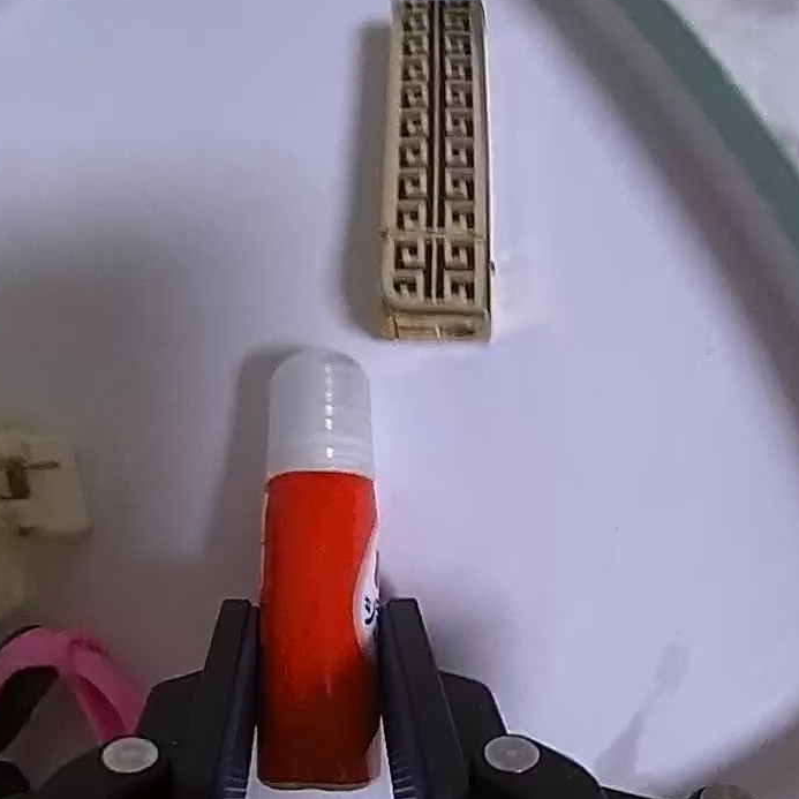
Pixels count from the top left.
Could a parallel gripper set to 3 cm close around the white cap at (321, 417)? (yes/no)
Yes.
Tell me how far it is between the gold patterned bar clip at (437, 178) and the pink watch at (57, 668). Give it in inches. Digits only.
4.7
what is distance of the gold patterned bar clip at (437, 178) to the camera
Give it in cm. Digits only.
12.7
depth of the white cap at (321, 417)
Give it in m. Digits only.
0.121
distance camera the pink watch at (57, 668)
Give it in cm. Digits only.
12.6
